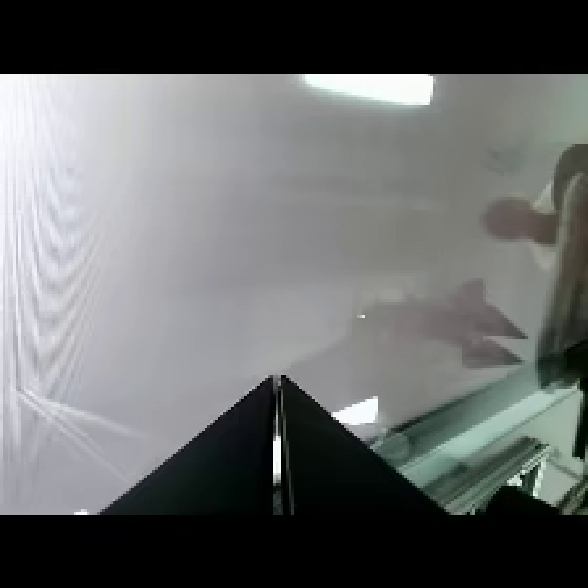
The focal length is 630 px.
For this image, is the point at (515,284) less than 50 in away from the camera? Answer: yep
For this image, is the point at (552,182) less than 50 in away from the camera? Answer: yep
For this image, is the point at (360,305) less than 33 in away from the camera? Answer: yep
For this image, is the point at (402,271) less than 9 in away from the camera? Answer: nope
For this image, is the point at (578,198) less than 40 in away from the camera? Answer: yep
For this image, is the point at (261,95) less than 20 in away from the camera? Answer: yep
